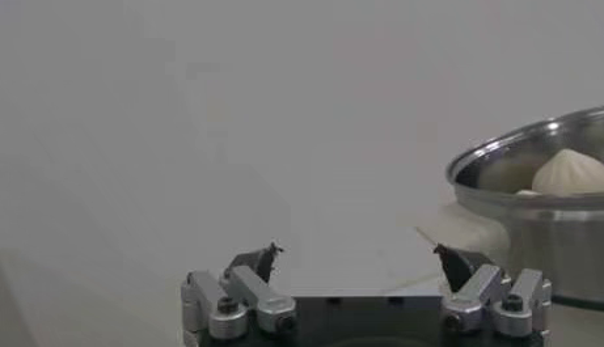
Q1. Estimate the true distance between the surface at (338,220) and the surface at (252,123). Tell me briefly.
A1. Around 0.196 m.

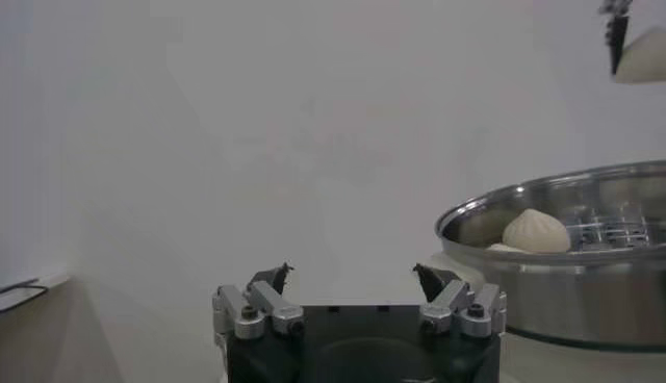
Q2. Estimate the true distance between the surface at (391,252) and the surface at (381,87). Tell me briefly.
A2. Around 0.312 m.

